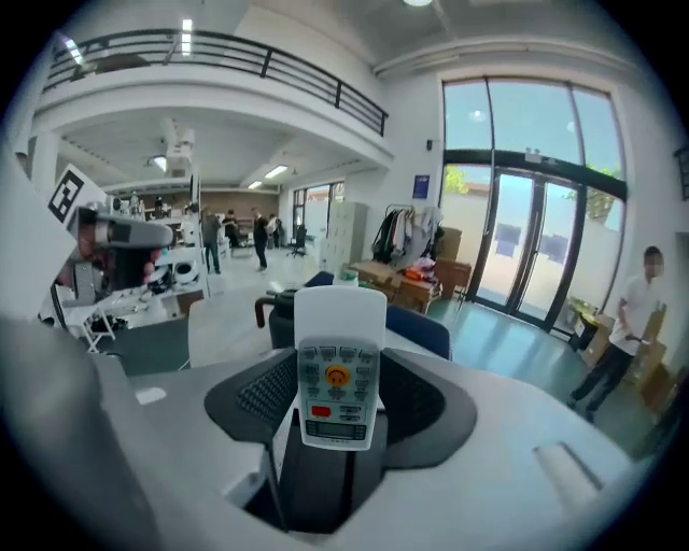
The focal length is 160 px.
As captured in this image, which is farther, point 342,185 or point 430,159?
point 342,185

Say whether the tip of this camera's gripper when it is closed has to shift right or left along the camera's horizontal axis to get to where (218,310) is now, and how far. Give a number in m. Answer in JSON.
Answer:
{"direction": "left", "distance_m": 0.575}

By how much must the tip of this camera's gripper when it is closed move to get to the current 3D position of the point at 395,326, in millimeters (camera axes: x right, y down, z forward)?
(222, 174, 538)

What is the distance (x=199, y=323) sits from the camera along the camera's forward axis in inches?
20.74

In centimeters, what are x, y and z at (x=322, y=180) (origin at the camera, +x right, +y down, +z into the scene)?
(-61.9, -264.5, 428.8)

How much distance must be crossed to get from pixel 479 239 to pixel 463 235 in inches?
11.25

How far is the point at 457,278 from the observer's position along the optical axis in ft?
7.358

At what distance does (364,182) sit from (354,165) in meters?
0.496

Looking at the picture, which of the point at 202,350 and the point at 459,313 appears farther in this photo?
the point at 459,313

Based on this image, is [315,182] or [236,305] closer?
[236,305]

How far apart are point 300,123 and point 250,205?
5.013 meters

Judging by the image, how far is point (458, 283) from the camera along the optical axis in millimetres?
2250

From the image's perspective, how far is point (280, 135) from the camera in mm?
2165

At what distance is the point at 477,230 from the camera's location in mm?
2243

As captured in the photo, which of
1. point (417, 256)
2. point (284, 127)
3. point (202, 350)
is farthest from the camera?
point (417, 256)

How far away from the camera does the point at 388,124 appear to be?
2.635 metres

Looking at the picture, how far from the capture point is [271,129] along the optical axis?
1969mm

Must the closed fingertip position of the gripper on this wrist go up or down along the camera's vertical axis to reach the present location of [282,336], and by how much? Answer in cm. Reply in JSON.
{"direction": "down", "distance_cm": 11.8}

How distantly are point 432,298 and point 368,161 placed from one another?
103.19 inches

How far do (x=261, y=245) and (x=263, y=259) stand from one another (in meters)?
0.365

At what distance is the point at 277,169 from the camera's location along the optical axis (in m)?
3.094

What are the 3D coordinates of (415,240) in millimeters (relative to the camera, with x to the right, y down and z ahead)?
(1225, -550, 2653)

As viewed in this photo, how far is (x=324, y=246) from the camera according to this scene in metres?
4.222

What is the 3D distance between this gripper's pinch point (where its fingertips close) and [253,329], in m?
0.581

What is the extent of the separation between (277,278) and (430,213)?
3285mm

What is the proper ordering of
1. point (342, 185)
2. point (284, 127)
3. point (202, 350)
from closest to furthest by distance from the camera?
point (202, 350) < point (284, 127) < point (342, 185)

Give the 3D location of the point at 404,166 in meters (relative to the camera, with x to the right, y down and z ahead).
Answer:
(1.146, -2.022, 2.677)
